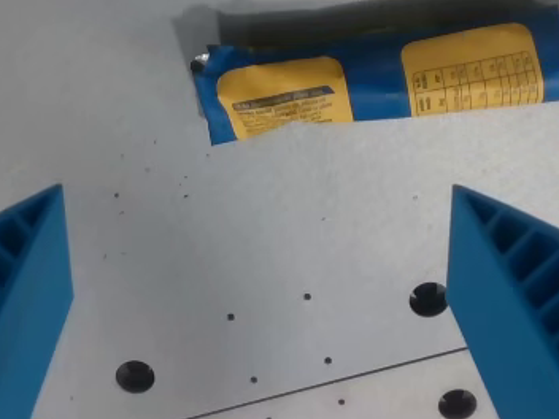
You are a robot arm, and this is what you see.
From the camera's viewpoint, is the rolled blue packet @ <394, 80> closer in than the surface at <67, 383>?
Answer: yes
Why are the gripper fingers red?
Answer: They aren't red; the gripper fingers are blue.
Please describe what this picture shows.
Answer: A blue packet with yellow panels lies on a pale surface dotted with holes, with two blue gripper fingers at the sides of the view.
Please report the distance between the lens and the surface at <30, 142>. Measure in centimeters. Round it. Say it as you would aloud.
Answer: forty centimetres
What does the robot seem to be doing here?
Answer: Possibly reaching for a wrapper
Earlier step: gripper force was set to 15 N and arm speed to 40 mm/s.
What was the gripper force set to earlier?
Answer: 15 N
What distance is the surface at <62, 351> from the camera at in centimeters? Round it. Say it as you would aloud.
Answer: forty-four centimetres
